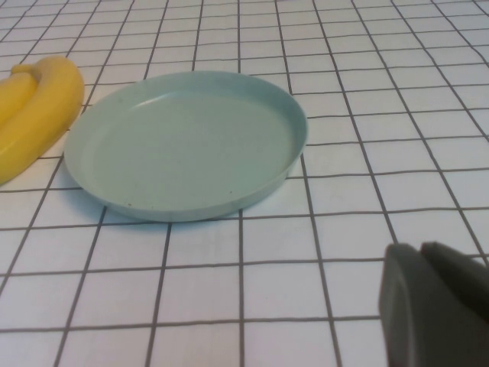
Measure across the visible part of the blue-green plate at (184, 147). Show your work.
True size: about 19.4 cm
Edges: (67, 166), (306, 126)
Apparent size = sqrt((306 - 67)^2 + (166 - 126)^2) = 242 px
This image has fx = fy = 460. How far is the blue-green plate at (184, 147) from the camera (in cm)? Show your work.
Depth = focal length * true size / apparent size = 460 * 19.4 / 242 = 36.9 cm
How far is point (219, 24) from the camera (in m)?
0.625
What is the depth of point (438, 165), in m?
0.368
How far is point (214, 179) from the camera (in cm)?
36.3
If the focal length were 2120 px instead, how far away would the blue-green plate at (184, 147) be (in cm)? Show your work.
Depth = focal length * true size / apparent size = 2120 * 19.4 / 242 = 170.0 cm
